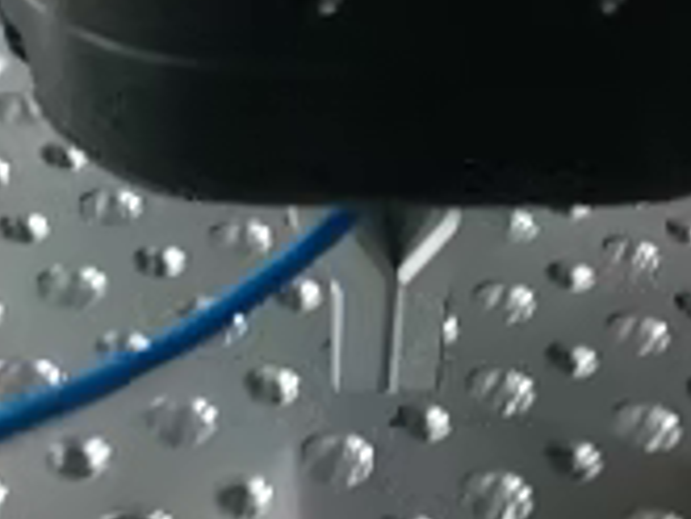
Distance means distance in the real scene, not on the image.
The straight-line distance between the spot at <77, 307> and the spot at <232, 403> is 26 mm.
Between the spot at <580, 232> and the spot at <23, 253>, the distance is 88 mm.
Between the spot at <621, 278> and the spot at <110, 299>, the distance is 80 mm.
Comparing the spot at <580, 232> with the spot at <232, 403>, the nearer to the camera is the spot at <232, 403>.
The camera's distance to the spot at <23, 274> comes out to 171 mm.
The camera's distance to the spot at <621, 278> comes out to 199 mm.
